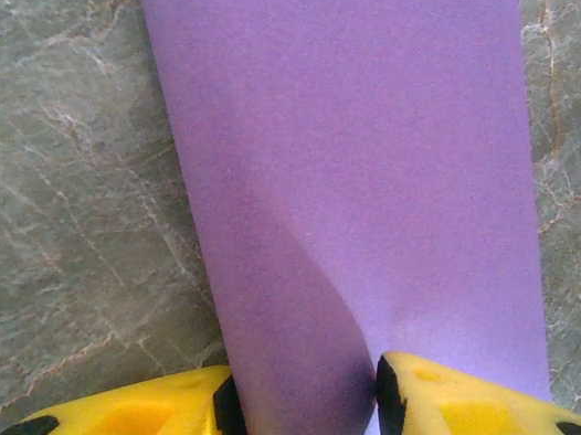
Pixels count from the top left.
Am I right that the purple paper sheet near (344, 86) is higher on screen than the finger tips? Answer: yes
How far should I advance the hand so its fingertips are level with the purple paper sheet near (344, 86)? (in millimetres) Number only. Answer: 21
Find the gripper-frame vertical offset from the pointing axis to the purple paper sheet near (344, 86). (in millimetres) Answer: up: 57
